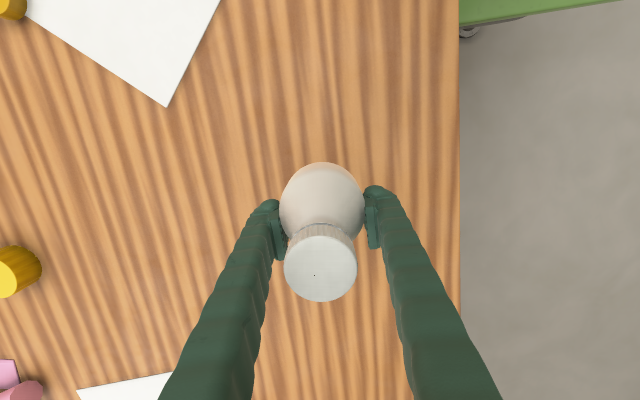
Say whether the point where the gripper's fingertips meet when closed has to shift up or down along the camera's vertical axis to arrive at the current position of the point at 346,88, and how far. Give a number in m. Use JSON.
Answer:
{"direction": "up", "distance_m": 0.141}

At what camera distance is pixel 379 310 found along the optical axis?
0.403 meters

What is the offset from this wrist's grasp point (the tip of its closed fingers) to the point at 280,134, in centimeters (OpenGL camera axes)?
(-5.1, 9.3, -10.4)

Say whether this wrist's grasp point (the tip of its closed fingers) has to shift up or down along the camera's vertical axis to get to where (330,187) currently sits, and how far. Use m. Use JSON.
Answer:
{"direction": "up", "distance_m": 0.023}

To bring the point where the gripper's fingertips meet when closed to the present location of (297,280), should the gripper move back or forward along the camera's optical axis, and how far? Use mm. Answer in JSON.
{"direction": "back", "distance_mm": 104}

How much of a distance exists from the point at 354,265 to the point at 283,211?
0.079m

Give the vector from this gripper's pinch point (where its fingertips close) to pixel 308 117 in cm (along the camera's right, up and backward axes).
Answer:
(-1.7, 11.1, -9.8)

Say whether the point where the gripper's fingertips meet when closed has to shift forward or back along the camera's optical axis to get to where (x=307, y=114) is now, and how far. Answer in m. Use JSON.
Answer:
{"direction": "forward", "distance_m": 0.097}

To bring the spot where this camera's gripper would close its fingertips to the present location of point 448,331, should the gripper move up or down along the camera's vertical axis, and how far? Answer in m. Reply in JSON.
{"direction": "down", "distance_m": 0.024}

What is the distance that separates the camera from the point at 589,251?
118.2cm

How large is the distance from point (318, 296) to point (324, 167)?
0.099m

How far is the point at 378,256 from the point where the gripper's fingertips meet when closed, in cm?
17.5

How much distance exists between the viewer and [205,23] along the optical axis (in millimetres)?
303

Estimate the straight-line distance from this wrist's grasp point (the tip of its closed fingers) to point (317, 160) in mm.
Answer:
129

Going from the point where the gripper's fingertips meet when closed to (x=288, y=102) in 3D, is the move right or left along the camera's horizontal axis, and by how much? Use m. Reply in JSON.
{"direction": "left", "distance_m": 0.040}

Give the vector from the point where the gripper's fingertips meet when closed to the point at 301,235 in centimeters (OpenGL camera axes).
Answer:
(-1.2, -0.1, 10.4)

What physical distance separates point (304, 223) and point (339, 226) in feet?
0.063

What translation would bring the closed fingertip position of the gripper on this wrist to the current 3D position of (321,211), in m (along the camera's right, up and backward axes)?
(-0.003, 0.008, 0.074)

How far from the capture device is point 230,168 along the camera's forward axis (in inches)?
13.78

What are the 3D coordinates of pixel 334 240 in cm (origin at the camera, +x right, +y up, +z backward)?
(0.6, -1.8, -12.3)
